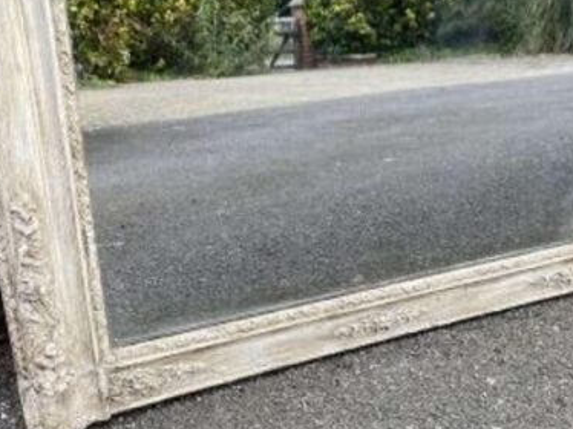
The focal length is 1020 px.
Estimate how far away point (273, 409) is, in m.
1.161
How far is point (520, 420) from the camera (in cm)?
115.6
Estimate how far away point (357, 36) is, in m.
1.202
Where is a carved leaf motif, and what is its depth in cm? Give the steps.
Location: (36, 310)
Edges: (19, 203), (49, 397)
Size in the image = √((49 − 19)² + (397 − 203)²) = 196 px
Actual size ≈ 20.3 cm
Depth = focal length × actual size / size in the image = 1020 × 20.3 / 196 = 105.6 cm
